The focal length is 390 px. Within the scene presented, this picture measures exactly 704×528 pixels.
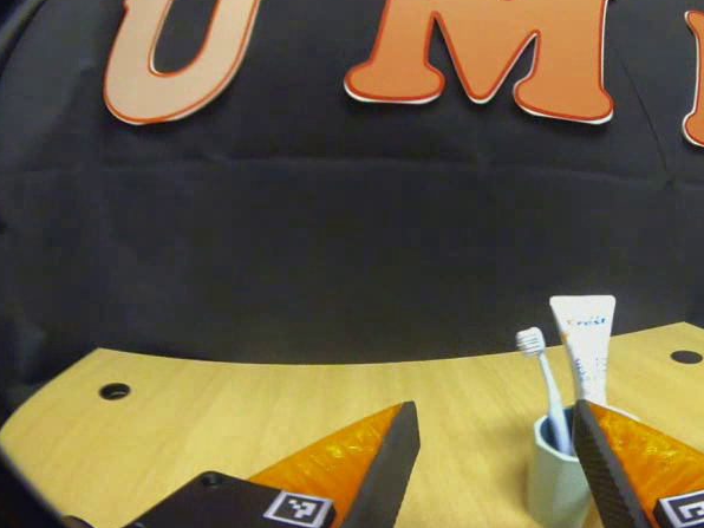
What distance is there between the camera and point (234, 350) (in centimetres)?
58.1

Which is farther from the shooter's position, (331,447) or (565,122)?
(565,122)

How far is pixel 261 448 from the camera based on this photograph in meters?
0.38

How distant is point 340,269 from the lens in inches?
20.78

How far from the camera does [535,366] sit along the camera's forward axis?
0.51 metres

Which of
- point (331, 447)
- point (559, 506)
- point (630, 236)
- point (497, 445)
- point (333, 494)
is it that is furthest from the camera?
point (630, 236)

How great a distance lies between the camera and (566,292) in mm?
529

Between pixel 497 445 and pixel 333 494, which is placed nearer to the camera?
pixel 333 494

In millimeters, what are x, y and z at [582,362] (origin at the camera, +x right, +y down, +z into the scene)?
(168, 89, 238)

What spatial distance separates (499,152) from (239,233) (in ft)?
1.25

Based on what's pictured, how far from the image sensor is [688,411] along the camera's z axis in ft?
0.97

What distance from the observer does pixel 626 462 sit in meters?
0.08

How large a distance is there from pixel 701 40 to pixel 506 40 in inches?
17.44

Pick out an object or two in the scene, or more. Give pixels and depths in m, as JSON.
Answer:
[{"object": "cup", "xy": [560, 486], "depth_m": 0.191}]

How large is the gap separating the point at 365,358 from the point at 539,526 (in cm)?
39.0

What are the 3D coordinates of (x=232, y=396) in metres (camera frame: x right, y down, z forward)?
(-0.186, 0.205, 0.496)

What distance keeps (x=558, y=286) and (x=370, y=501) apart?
545mm

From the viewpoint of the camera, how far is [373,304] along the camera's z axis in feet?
1.79
